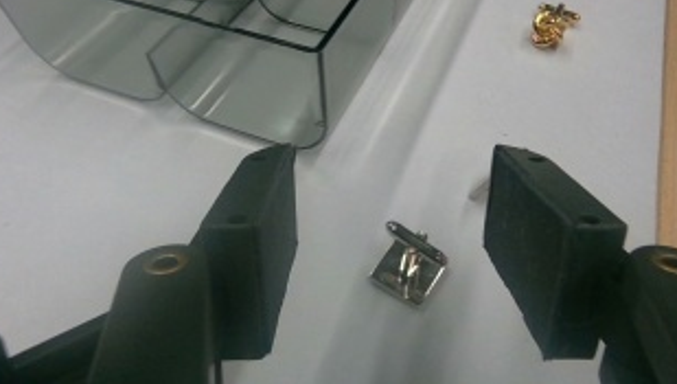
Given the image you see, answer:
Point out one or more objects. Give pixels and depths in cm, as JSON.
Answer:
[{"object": "gold cufflink", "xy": [553, 25], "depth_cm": 18.1}, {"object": "silver cufflink", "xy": [406, 266], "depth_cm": 13.1}]

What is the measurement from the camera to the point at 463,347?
0.387ft

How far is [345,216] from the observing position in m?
0.143

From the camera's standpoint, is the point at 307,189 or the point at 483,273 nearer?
the point at 483,273

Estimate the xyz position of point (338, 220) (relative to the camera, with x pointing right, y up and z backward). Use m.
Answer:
(0.000, -0.009, -0.143)

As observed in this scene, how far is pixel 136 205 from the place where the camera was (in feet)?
0.491

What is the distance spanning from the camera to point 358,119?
167 millimetres

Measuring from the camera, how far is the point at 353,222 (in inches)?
5.59

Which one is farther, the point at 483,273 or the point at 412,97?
the point at 412,97

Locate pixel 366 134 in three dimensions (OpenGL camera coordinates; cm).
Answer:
(1.0, 2.0, -16.2)

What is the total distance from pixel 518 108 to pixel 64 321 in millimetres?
156

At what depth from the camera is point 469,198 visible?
145mm

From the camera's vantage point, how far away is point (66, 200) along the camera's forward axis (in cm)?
15.2

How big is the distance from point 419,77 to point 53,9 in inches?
4.88

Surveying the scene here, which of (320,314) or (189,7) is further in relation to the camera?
(189,7)

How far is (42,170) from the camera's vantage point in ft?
0.524

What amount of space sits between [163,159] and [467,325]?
10.9cm

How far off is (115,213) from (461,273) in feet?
0.344
